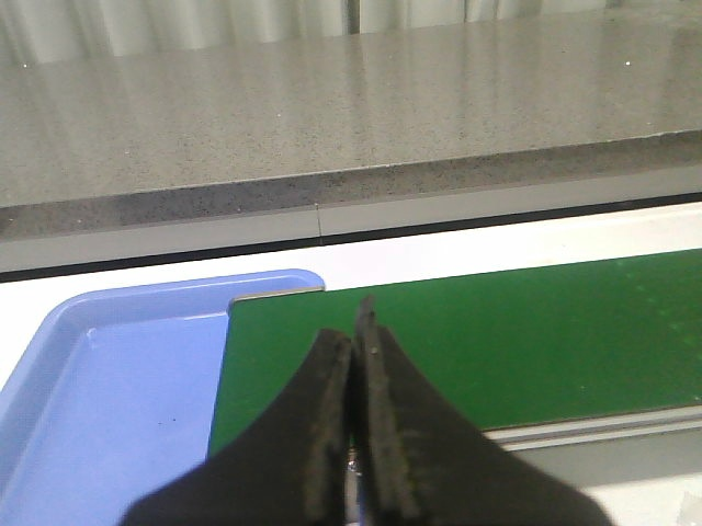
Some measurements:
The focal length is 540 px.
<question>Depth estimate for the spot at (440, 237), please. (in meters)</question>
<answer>0.612 meters</answer>
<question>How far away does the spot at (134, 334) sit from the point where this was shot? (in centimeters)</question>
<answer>51.0 centimeters</answer>
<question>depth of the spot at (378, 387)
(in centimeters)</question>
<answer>8.6 centimeters</answer>
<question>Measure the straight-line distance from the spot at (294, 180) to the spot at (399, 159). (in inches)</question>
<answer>4.5 inches</answer>
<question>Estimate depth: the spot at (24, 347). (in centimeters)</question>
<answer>50.5 centimeters</answer>
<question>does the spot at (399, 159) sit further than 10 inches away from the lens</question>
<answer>Yes</answer>
